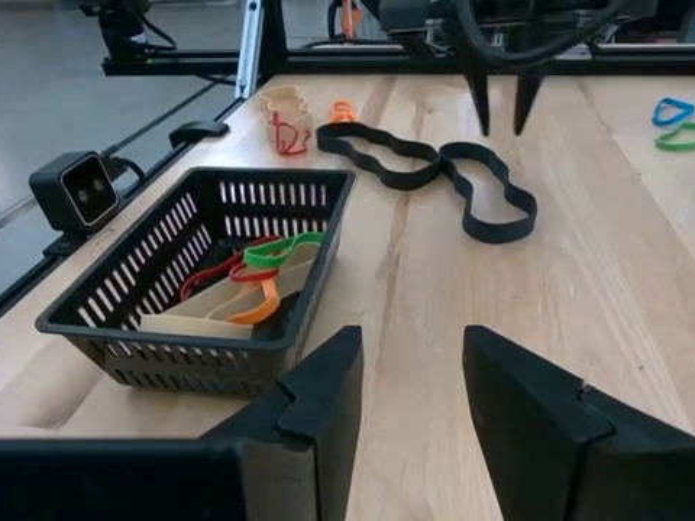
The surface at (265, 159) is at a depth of 45.1 centimeters.
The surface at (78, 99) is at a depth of 289.7 centimeters.
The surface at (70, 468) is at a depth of 3.6 centimeters.
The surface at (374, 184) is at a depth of 39.5 centimeters.
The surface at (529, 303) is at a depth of 26.8 centimeters.
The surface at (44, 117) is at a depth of 265.9 centimeters.
